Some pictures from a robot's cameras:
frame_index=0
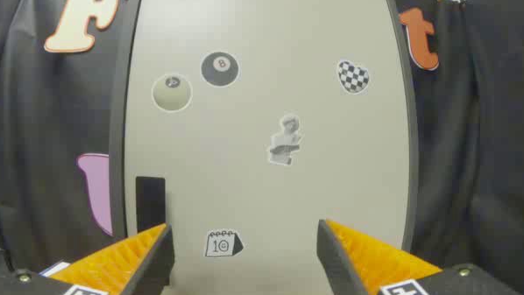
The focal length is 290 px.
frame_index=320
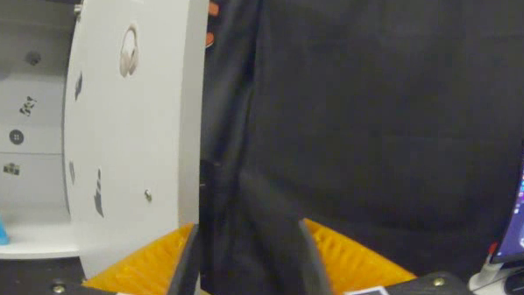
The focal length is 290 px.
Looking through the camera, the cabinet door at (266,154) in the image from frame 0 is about 0.303m away.
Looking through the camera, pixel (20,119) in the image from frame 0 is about 0.634m away.
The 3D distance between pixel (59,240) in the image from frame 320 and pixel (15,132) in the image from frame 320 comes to 0.337m.
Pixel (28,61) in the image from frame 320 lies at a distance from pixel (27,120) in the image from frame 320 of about 0.173m.
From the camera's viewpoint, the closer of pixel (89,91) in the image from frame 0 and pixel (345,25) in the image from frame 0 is pixel (345,25) in the image from frame 0.
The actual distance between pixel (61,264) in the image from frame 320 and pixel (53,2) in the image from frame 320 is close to 0.814m.
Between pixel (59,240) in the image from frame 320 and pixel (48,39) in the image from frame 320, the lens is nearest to pixel (59,240) in the image from frame 320.
